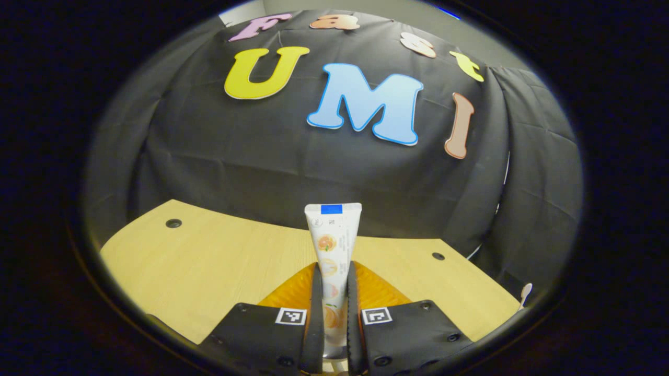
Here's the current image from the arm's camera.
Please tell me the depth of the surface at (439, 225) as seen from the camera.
59.1cm.

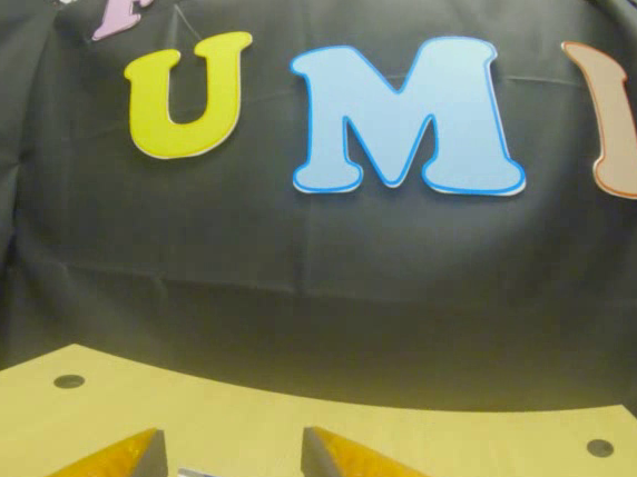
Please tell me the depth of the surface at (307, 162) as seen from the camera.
55.6cm.

